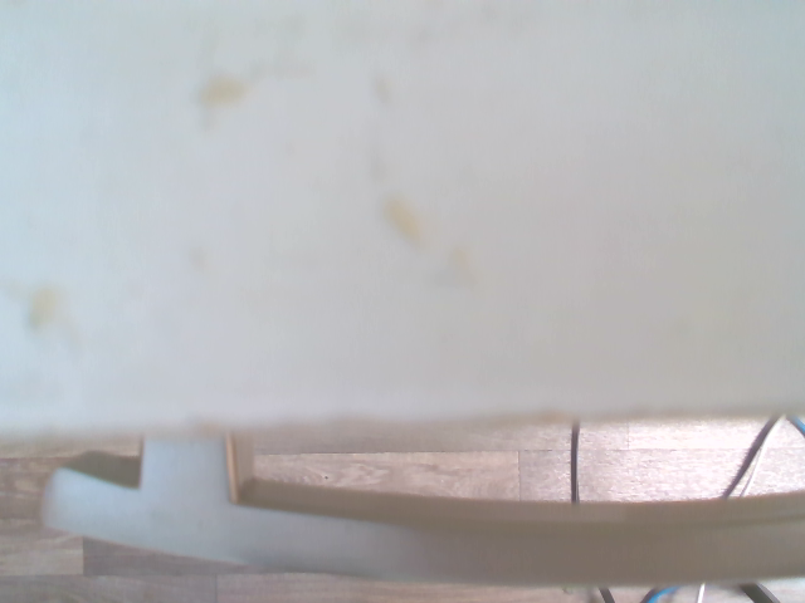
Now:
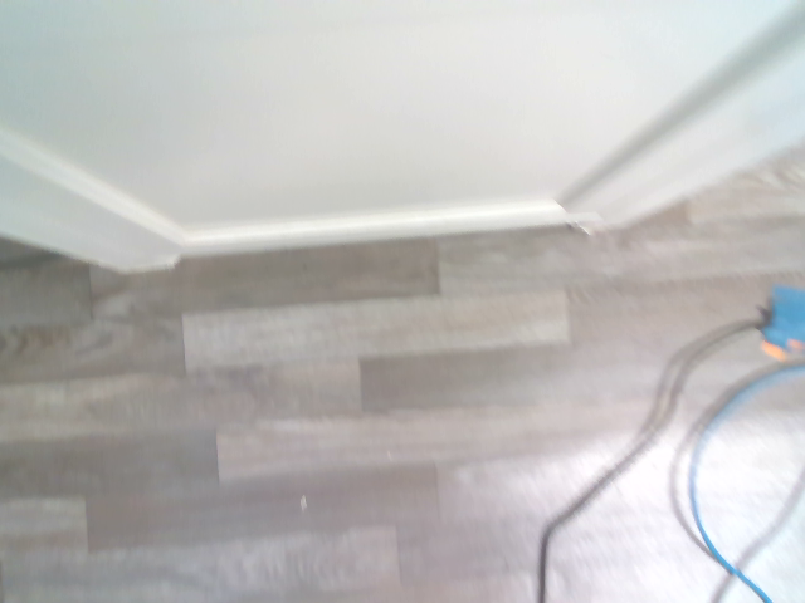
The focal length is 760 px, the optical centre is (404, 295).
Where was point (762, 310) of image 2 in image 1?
out of view
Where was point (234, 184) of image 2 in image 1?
out of view
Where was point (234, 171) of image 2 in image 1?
out of view
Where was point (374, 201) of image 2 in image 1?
out of view
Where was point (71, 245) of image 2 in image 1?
out of view
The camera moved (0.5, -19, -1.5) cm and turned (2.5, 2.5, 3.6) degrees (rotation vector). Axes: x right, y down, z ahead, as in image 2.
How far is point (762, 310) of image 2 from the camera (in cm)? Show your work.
Match in image 1: out of view, so can't triangulate
Estimated depth ≈ 91.1 cm
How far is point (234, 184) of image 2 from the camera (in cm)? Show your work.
Match in image 1: out of view, so can't triangulate
Estimated depth ≈ 56.3 cm
